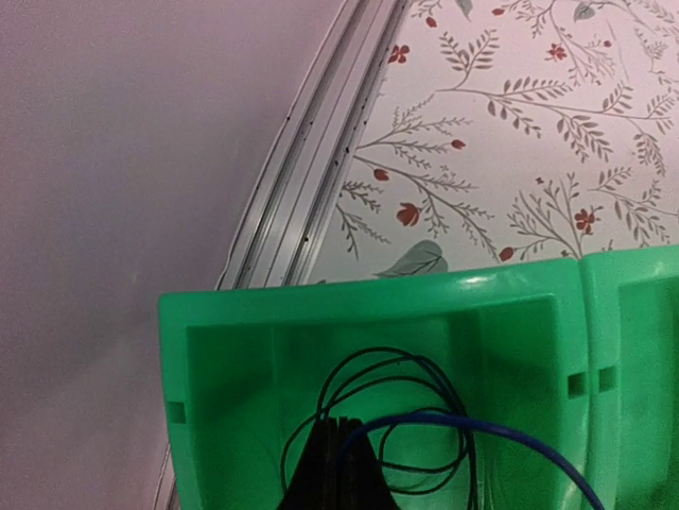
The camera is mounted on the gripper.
From the camera's viewpoint, the closer of pixel (76, 342) and the green bin at pixel (371, 290) is the green bin at pixel (371, 290).
The z-distance from the camera to pixel (46, 101) is 7.8 cm.
Pixel (172, 118) has a depth from the camera of 13.8 cm.
Pixel (470, 292) has a depth from the camera of 8.7 cm.
Pixel (445, 381) has a depth from the camera of 15.3 cm.
Pixel (614, 191) lies at roughly 16.0 cm from the camera.
The z-distance from the camera to pixel (540, 193) is 16.6 cm.
In the real scene, pixel (172, 118) and pixel (540, 193) are separated by 18.1 cm, point to point.
